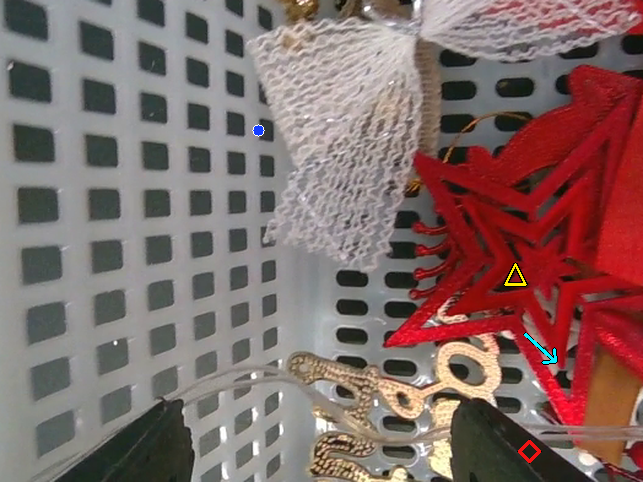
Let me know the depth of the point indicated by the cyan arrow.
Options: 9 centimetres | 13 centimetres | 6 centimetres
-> 13 centimetres
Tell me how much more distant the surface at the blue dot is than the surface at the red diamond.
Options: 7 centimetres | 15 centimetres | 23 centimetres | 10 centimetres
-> 7 centimetres
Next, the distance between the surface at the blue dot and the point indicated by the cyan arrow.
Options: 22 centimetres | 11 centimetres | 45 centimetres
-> 11 centimetres
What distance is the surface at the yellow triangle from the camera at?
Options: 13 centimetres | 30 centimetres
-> 13 centimetres
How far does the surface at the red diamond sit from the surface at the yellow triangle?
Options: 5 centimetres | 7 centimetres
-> 7 centimetres
